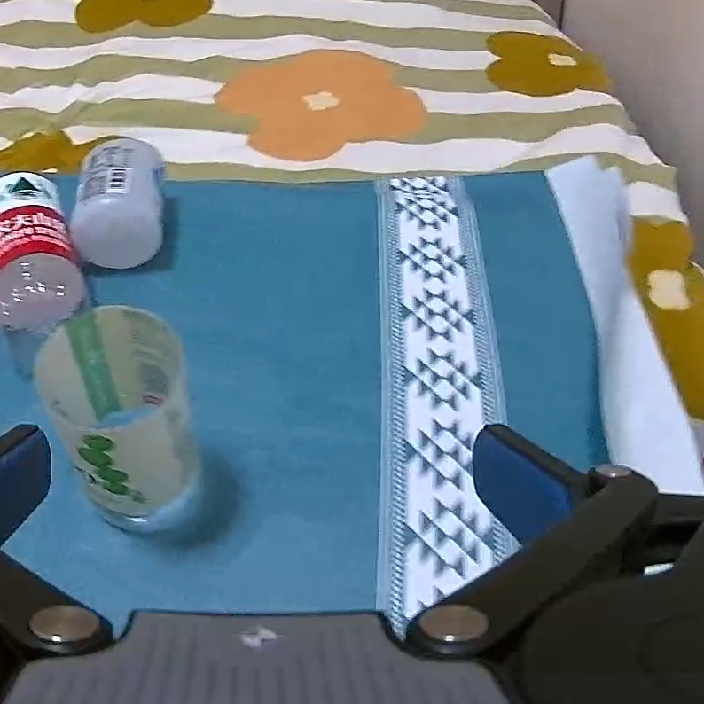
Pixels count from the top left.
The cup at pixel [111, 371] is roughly 56mm across.
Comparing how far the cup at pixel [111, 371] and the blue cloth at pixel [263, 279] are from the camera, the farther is the blue cloth.
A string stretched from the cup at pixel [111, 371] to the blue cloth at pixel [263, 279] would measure 164mm.
